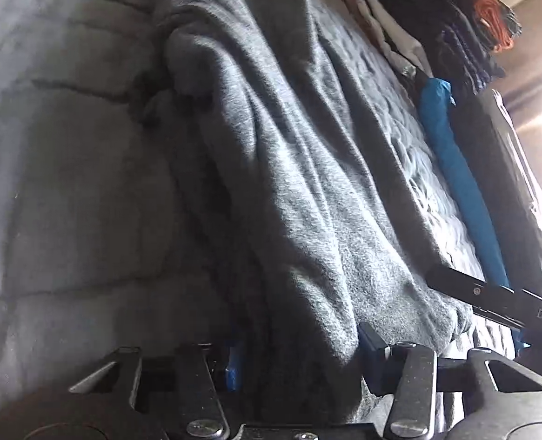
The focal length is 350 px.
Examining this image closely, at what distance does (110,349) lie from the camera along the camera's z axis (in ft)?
0.37

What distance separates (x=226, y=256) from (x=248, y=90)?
7.6 cm

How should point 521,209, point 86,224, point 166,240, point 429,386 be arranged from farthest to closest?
1. point 521,209
2. point 166,240
3. point 86,224
4. point 429,386

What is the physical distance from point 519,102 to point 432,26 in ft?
3.05

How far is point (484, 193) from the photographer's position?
504 millimetres

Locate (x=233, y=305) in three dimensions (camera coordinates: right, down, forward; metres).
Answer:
(-0.017, 0.038, 0.153)

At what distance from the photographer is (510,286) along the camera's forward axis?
45.9 cm

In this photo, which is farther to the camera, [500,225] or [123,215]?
[500,225]

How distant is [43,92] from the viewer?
0.14 meters

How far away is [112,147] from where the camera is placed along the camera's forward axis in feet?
0.50

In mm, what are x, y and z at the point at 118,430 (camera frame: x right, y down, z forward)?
(-31, 40, 55)

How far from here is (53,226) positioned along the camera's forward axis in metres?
0.12

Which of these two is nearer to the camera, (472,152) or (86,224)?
(86,224)

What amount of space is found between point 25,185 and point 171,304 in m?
0.08

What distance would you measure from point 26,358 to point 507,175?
0.64m

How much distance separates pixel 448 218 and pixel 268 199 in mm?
377

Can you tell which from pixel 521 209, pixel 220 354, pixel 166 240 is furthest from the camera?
pixel 521 209

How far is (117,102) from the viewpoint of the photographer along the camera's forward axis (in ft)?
0.55

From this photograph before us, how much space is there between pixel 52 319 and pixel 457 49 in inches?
29.28

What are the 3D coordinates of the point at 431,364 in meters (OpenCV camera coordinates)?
(0.042, 0.038, 0.080)

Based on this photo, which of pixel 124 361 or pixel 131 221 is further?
pixel 131 221

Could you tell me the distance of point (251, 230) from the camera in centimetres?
13.6

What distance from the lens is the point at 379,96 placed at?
0.46 m
